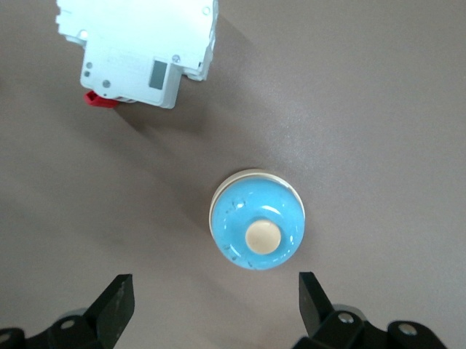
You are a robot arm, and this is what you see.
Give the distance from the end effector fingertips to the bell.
Approx. 3.7 cm.
